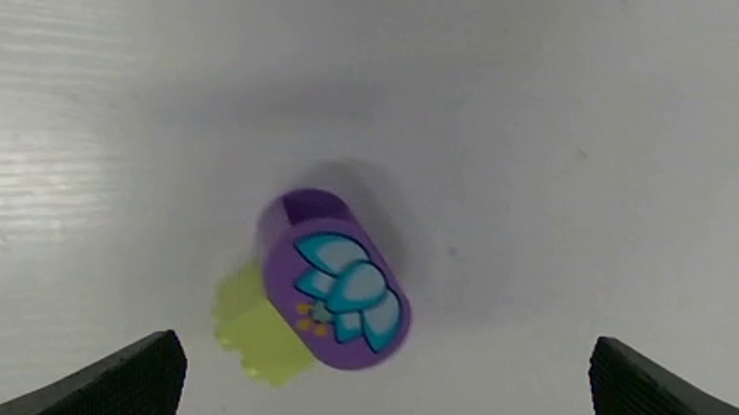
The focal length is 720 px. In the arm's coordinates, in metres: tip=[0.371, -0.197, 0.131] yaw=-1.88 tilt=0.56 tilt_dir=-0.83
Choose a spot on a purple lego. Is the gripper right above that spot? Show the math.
Purple lego: at (328, 279)
Where the gripper would land: (298, 184)
Offset right in the picture ≈ 0.004 m
Offset up in the picture ≈ -0.024 m
Picture right, in the arm's axes = (cos(yaw), sin(yaw)) = (cos(-1.88), sin(-1.88)) = (-0.304, -0.953)
Picture up, in the arm's axes = (-sin(yaw), cos(yaw)) = (0.953, -0.304)
Move = offset right * picture right + offset up * picture up = 0.004 * (-0.304, -0.953) + (-0.024) * (0.953, -0.304) = (-0.024, 0.003) m
Target = tip + move = (0.371, -0.197) + (-0.024, 0.003) = (0.347, -0.194) m
Length of the move = sqrt((-0.024)^2 + 0.003^2) = 0.024 m
Lined up (within 0.02 m)? 0.024 >= 0.02, so no
